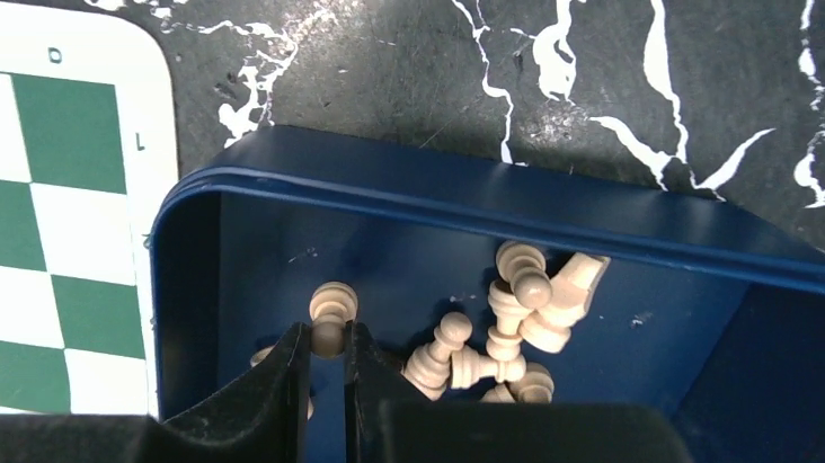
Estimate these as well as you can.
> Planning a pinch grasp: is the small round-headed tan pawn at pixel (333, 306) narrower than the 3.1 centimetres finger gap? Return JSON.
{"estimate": true}
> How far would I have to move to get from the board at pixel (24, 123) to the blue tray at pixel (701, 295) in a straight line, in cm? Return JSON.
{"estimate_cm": 24.0}
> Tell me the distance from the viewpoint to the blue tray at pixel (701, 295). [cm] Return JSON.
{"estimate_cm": 16.7}
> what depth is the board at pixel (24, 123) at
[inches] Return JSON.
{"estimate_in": 6.5}
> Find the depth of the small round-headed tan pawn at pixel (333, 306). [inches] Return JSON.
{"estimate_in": 6.1}
